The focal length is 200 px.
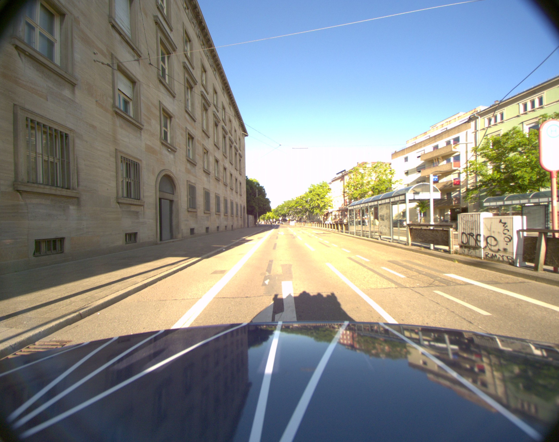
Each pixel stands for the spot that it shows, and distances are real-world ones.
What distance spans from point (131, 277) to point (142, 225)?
18.7 ft

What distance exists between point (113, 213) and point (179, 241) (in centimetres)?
546

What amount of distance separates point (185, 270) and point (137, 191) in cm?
610

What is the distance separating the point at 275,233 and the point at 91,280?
63.0 ft

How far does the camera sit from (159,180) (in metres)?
11.9

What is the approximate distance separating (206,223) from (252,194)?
121ft

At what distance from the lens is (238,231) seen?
97.3ft

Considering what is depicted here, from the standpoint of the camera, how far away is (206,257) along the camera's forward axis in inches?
355

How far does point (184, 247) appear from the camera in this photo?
11911 millimetres

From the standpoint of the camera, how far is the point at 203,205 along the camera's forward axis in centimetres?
1862

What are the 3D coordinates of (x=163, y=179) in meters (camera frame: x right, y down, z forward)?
(-7.69, -2.87, 12.87)

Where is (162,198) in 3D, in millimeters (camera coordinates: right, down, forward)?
(-7674, -1579, 12720)

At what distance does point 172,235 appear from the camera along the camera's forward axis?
1402 cm

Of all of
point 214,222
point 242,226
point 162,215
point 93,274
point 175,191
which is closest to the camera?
point 93,274

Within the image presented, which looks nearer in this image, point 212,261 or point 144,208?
point 212,261

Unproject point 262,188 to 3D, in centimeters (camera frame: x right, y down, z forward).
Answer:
(-566, -1056, 6018)

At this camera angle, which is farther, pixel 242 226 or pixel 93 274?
pixel 242 226

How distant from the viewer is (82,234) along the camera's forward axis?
7373 millimetres

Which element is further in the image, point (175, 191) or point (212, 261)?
point (175, 191)

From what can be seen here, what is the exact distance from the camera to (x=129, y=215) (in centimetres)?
964

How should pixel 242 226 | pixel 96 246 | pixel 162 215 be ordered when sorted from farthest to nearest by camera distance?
1. pixel 242 226
2. pixel 162 215
3. pixel 96 246

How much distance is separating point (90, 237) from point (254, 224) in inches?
1824

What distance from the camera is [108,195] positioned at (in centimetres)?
846
